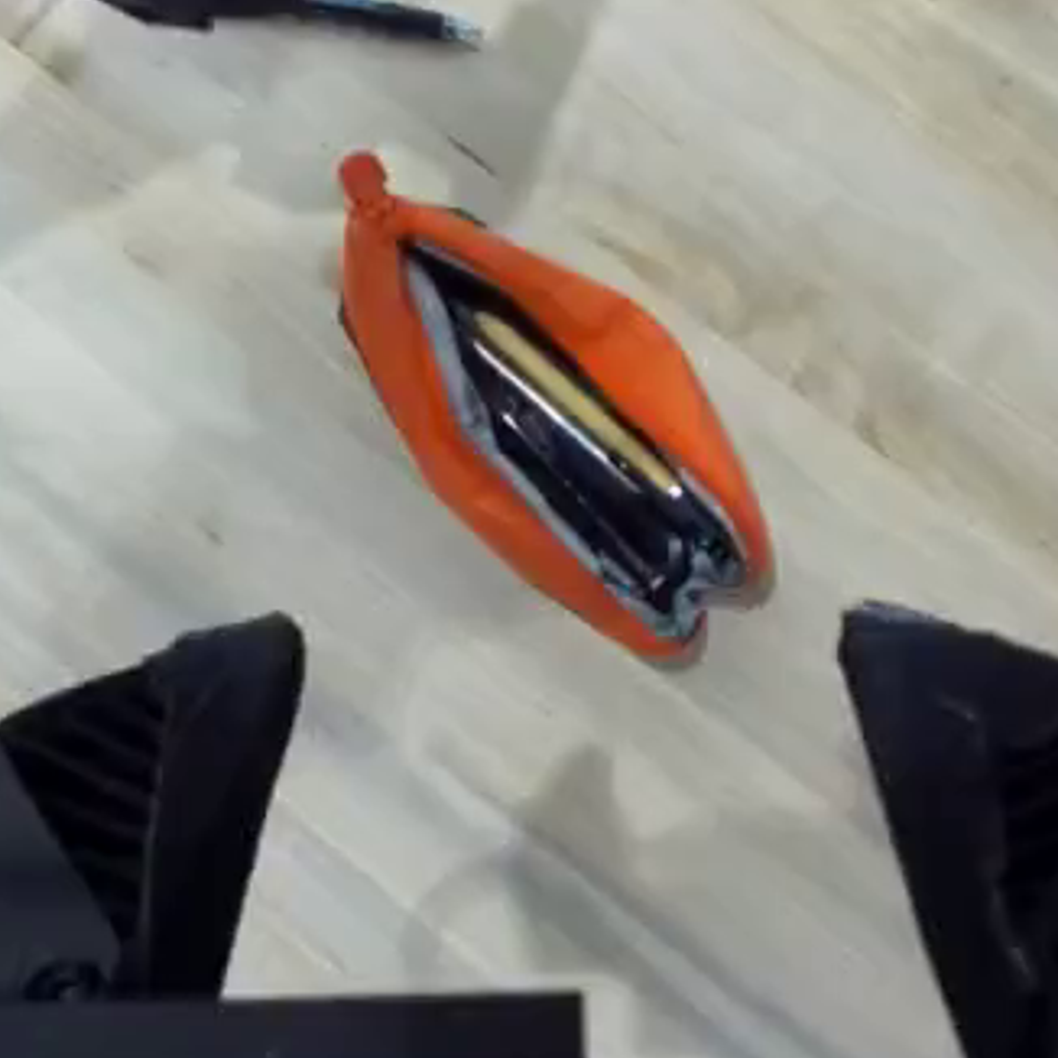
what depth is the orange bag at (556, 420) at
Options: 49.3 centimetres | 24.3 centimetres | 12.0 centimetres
49.3 centimetres
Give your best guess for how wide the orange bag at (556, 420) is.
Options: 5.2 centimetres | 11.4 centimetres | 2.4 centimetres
11.4 centimetres
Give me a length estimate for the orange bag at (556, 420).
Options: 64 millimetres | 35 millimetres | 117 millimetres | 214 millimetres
214 millimetres
